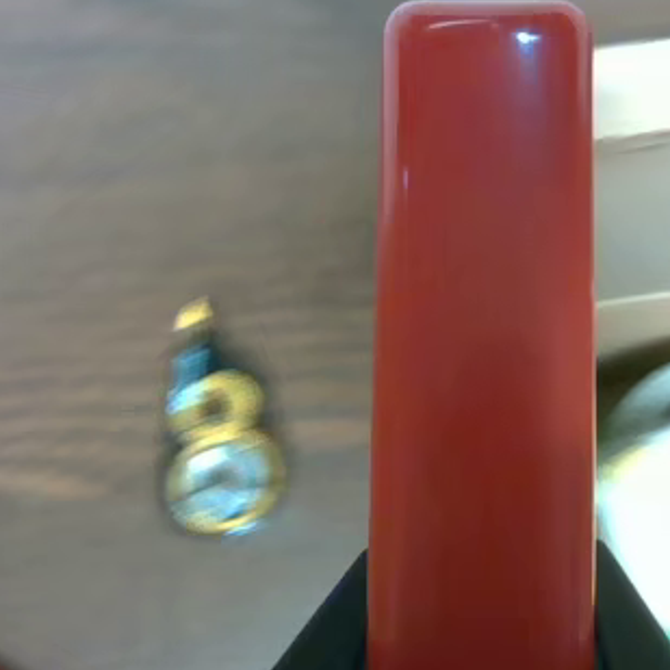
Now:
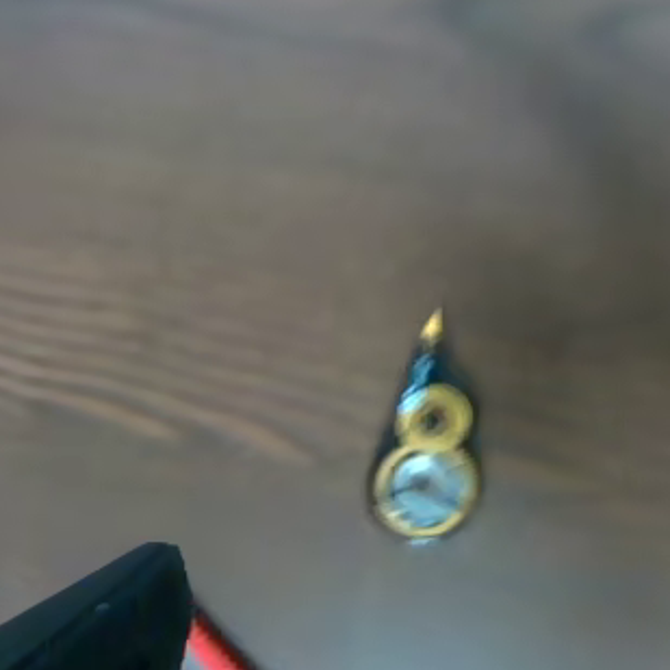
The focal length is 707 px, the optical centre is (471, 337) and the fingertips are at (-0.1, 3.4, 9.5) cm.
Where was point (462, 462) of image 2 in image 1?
[259, 442]
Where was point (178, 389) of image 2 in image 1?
out of view
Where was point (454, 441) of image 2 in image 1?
[243, 424]
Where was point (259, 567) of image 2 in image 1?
[69, 612]
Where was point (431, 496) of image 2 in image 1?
[233, 486]
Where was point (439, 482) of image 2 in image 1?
[236, 469]
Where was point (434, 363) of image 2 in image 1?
[208, 352]
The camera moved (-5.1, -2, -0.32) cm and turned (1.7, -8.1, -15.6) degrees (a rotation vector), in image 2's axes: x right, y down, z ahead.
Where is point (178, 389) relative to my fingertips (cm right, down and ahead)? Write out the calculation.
In image 1: out of view, so can't triangulate
Depth by eye ≈ 31.6 cm
Right of the camera = (x - centre x) × depth / focal length = (178 - 471) × 31.6 / 707 = -13.1 cm
Down from the camera = (y - centre y) × depth / focal length = (389 - 337) × 31.6 / 707 = 2.3 cm
From the fingertips = (right, down, depth) - fingertips = (-13.1, 2.3, 31.6) - (-0.1, 3.4, 9.5) = (-13.0, -1.1, 22.1) cm
Is that point where the fingertips would close? no
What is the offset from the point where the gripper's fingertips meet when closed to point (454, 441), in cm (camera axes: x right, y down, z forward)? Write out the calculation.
In image 1: (243, 424)
Lens distortion: small
Without the rotation = (243, 424) rotated by (-1.7, 8.1, 15.6) degrees = (331, 392)
Parallax in x = 331 - 454 = -123 px
Pixels from centre = 331 - 471 = -140 px
Depth = (focal length × move right - pixels from centre × move ahead) / parallax = (707 × (-5.1) - (-140) × (-0.32)) / (-123) = (-3605.7 - 44.8) / (-123) = -3650.5 / (-123) = 29.7 cm
Right of the camera = (x - centre x) × depth / focal length = (454 - 471) × 29.7 / 707 = -0.7 cm
Down from the camera = (y - centre y) × depth / focal length = (441 - 337) × 29.7 / 707 = 4.4 cm
From the fingertips = (right, down, depth) - fingertips = (-0.7, 4.4, 29.7) - (-0.1, 3.4, 9.5) = (-0.6, 1.0, 20.2) cm
Is that point where the fingertips would close? no
